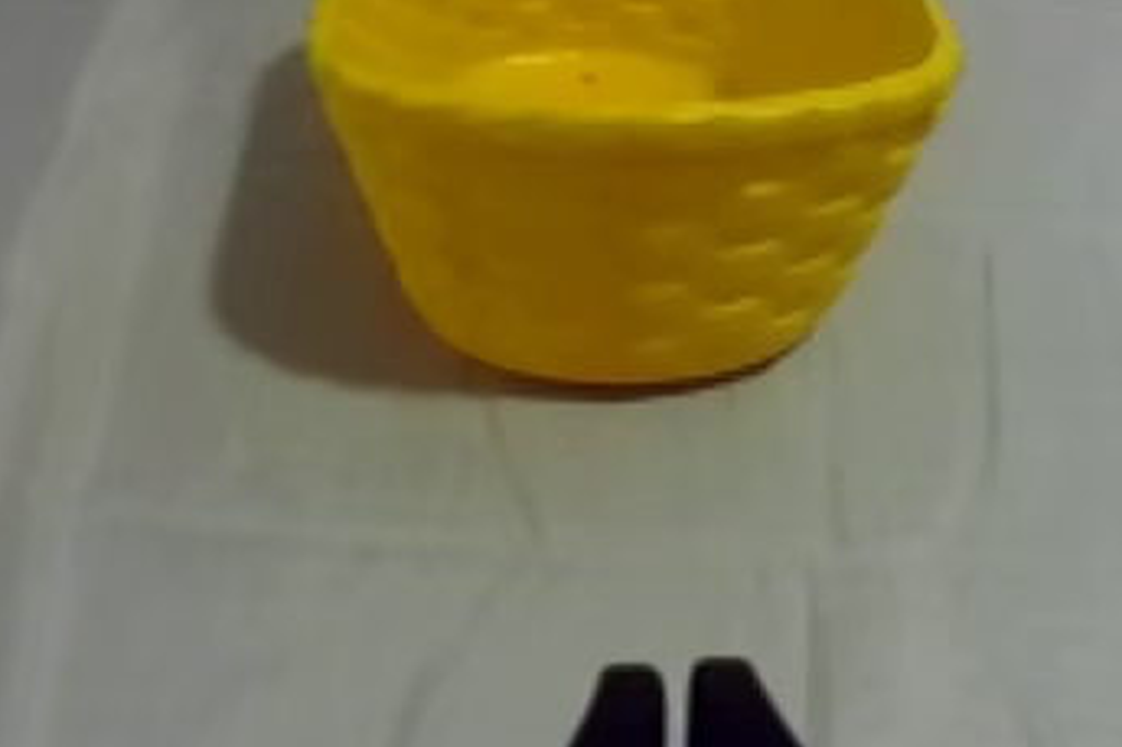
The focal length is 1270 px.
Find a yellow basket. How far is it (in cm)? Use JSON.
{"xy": [634, 47], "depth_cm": 53.5}
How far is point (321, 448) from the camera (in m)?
0.375
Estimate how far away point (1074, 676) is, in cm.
34.0
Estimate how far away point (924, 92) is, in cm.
34.1
